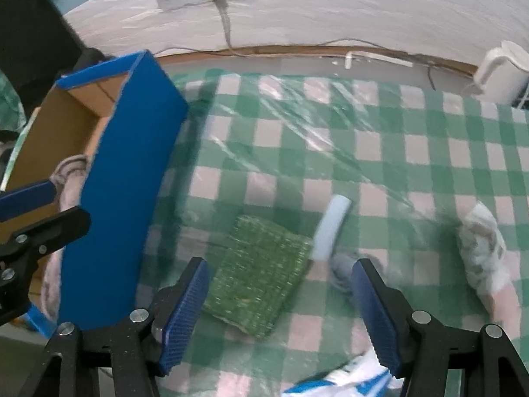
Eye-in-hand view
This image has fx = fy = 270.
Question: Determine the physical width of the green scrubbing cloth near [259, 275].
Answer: 7.7 centimetres

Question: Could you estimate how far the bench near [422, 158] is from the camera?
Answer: 27.2 centimetres

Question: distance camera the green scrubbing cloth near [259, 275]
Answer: 24.0 centimetres

